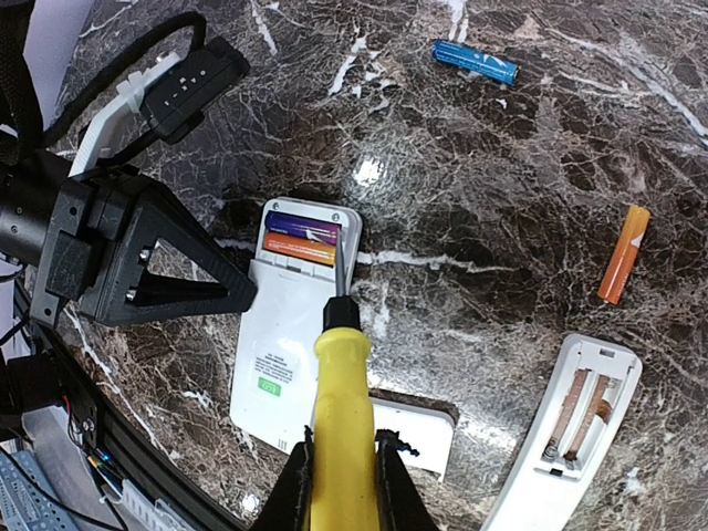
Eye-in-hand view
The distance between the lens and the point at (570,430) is 13.4 cm.
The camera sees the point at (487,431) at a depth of 16.4 cm.
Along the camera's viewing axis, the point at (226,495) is 24.1 cm out.
